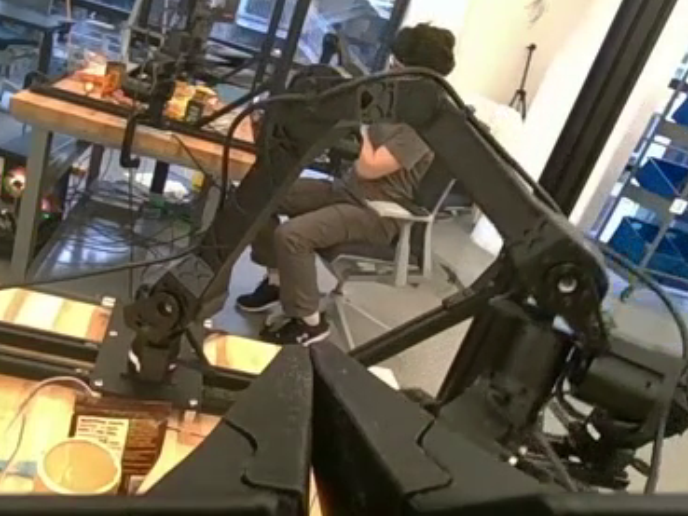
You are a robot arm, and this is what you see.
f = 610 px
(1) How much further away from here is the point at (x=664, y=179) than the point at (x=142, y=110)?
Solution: Around 2.53 m, I think.
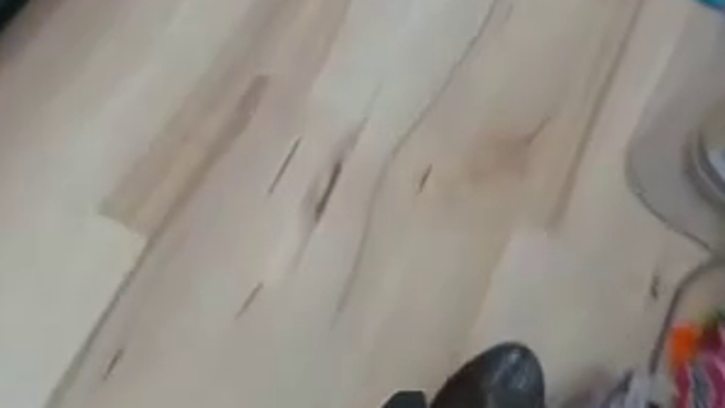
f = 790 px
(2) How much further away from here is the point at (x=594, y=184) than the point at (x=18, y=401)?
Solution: Around 0.10 m, I think.
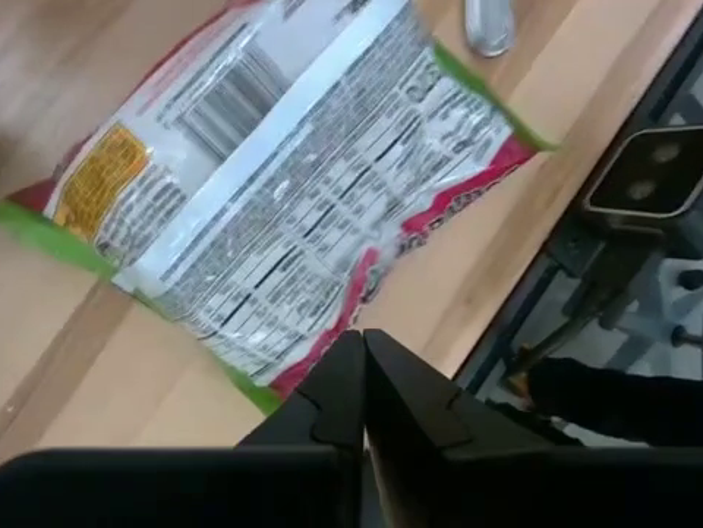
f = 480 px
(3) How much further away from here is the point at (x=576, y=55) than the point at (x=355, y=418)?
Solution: Around 0.15 m, I think.
